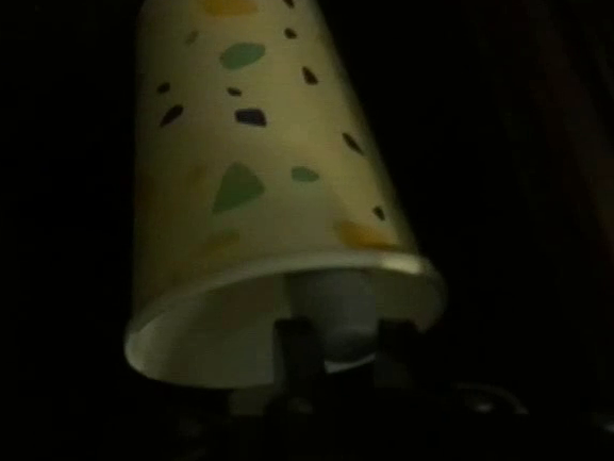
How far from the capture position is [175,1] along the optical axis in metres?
0.228

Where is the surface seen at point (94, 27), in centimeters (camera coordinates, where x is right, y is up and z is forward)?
(-6.9, 6.5, 24.8)

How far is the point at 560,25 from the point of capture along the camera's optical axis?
0.641 ft

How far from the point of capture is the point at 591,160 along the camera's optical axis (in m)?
0.181

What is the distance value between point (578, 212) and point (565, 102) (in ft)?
0.085

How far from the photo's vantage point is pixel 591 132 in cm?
18.4

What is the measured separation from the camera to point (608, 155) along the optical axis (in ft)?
0.597

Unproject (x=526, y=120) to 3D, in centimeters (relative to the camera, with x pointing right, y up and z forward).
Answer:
(5.0, 2.5, 19.3)

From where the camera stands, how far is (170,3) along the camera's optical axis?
0.750ft

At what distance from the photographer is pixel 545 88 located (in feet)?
0.624

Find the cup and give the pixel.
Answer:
(248, 143)

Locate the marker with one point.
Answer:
(339, 306)

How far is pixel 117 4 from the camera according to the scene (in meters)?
0.242
